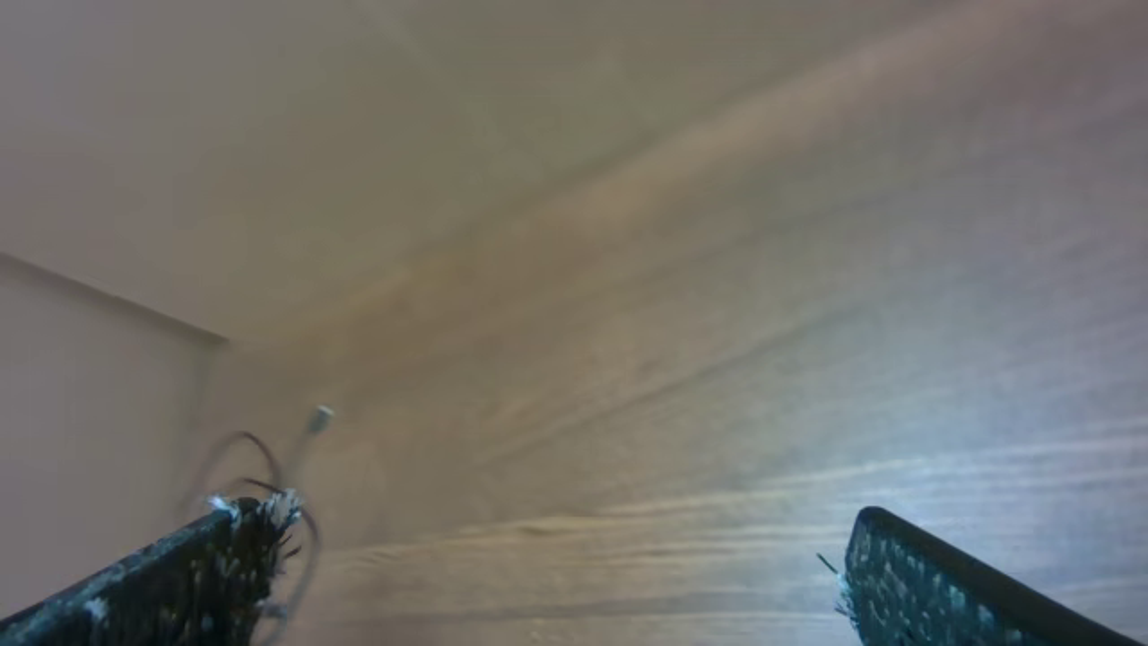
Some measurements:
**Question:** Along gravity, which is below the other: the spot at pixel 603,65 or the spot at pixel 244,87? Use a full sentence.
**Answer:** Of the spot at pixel 603,65 and the spot at pixel 244,87, the spot at pixel 603,65 is lower.

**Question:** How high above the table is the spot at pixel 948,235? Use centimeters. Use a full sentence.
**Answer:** Measured up from the table, the spot at pixel 948,235 is at 0.0 centimeters.

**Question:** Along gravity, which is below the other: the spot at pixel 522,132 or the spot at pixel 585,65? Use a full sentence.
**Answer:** The one that's lower is the spot at pixel 522,132.

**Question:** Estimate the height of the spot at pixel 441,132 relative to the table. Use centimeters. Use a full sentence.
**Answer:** The spot at pixel 441,132 is 14.0 centimeters above the table.

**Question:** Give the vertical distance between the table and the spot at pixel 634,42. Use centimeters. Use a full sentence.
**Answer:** Measured up from the table, the spot at pixel 634,42 is at 11.9 centimeters.

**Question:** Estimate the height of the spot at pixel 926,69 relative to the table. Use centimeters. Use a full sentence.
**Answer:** Measured up from the table, the spot at pixel 926,69 is at 0.0 centimeters.

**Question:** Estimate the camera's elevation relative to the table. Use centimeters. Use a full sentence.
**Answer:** The lens's height over the table is 45.0 centimeters.

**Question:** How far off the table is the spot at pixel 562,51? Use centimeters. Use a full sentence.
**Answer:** Relative to the table, the height of the spot at pixel 562,51 is 14.8 centimeters.

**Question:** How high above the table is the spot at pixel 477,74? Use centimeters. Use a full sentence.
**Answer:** Relative to the table, the height of the spot at pixel 477,74 is 17.3 centimeters.

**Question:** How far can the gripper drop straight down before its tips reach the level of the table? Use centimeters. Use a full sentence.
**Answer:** To bring its tips level with the table, the hand must descend 36.7 centimeters.

